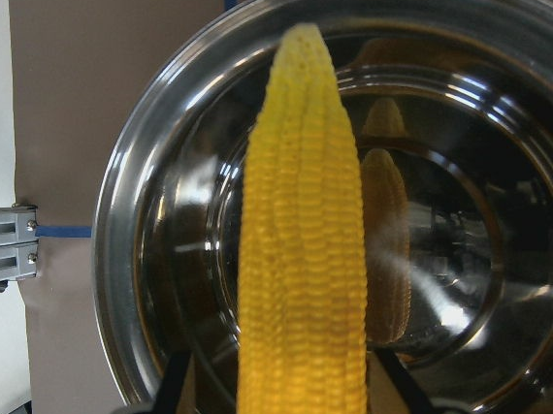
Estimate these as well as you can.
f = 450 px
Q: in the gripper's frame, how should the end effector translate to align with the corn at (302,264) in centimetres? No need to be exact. right: 1 / up: 4
